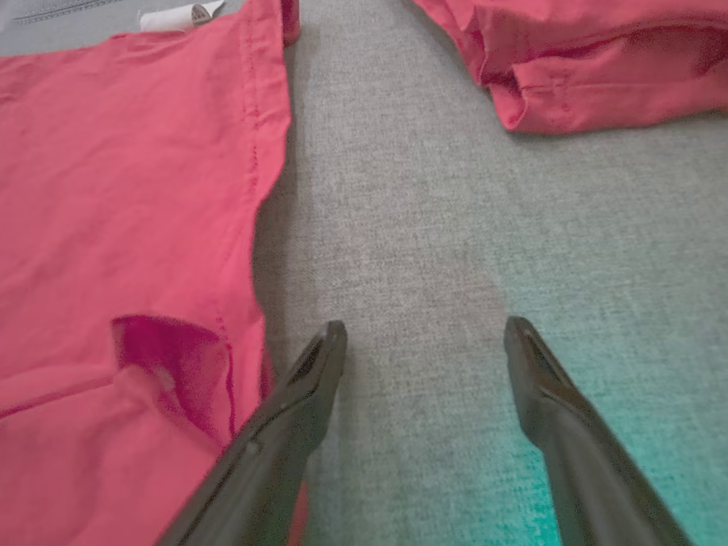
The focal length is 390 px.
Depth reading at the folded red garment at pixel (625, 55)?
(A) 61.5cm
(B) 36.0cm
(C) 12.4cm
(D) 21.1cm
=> (C)
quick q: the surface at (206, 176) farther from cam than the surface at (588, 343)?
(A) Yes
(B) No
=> (A)
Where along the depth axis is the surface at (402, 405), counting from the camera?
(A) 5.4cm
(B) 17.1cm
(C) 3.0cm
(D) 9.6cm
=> (D)
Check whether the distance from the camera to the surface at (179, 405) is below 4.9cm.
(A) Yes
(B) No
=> (B)
